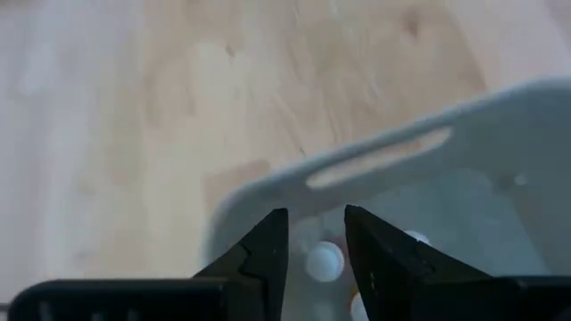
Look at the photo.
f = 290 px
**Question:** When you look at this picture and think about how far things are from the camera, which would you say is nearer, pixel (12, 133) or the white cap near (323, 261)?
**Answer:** white cap near (323, 261)

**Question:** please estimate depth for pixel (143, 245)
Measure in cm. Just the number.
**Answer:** 19.6

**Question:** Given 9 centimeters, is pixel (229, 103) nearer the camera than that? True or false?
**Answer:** false

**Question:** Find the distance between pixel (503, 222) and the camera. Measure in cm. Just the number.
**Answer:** 14.4

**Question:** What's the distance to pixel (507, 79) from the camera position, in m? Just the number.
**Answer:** 0.168

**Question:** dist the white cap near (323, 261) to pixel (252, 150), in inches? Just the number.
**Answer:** 3.3

